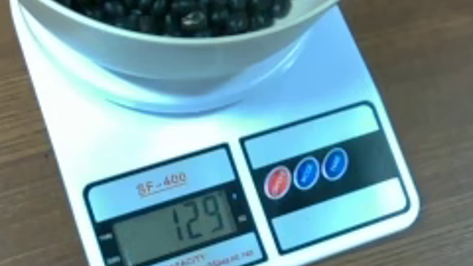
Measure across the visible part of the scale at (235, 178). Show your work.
Physical span ≈ 15.0 cm
Edges: (60, 165), (363, 64)
Apparent span = √((363 - 60)² + (165 - 64)²) = 319 px
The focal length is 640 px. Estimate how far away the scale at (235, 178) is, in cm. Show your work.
Depth = focal length × physical span / apparent span = 640 × 15.0 / 319 = 30.1 cm
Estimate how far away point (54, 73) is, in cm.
28.8
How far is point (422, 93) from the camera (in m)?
0.33
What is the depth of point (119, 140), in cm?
28.2
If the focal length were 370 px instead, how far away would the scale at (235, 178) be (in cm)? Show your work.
Depth = focal length × physical span / apparent span = 370 × 15.0 / 319 = 17.4 cm
